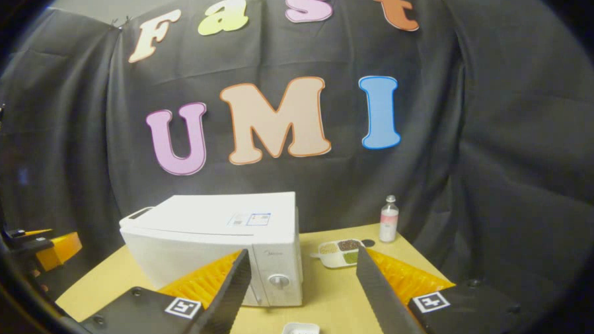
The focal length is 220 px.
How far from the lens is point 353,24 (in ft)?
1.95

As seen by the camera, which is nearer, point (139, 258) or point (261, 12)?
point (139, 258)

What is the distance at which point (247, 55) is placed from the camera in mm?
634

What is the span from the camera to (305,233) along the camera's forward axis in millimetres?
795

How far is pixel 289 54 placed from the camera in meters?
0.63

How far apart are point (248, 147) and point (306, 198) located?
299mm

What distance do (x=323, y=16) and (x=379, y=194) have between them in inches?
32.21

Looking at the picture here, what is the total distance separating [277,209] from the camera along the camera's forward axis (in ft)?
1.61

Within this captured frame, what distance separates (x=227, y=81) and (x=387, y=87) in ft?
1.88

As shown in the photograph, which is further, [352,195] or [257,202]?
[352,195]

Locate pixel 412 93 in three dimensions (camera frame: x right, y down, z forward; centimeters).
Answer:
(43.9, -31.4, 66.1)

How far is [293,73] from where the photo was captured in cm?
64.7

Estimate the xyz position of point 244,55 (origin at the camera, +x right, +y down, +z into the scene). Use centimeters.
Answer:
(-19.0, -45.3, 63.4)

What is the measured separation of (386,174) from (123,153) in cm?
116.0

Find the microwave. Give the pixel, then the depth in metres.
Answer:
(220, 238), 0.367 metres

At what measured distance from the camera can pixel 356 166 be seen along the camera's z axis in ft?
2.44

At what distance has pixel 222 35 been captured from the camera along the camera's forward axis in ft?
2.02
